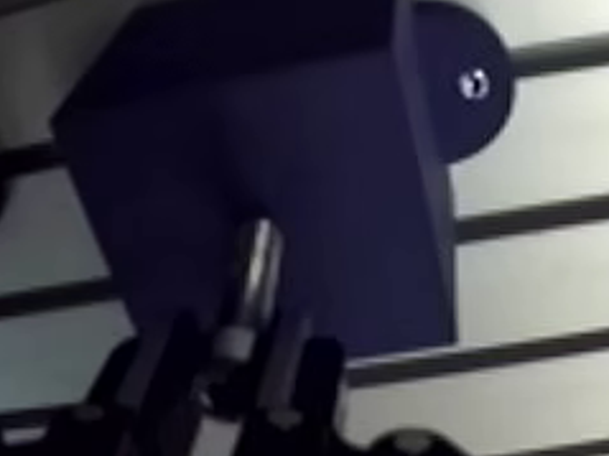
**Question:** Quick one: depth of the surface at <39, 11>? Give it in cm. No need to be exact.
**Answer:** 27 cm

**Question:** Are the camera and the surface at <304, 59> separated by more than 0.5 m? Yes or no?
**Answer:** no

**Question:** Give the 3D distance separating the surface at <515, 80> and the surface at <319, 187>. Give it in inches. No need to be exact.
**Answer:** 3 in

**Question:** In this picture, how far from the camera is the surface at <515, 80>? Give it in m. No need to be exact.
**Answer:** 0.26 m

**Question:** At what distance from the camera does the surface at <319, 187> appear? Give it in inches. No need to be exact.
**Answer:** 8 in

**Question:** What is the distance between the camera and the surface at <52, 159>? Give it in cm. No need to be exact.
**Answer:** 30 cm

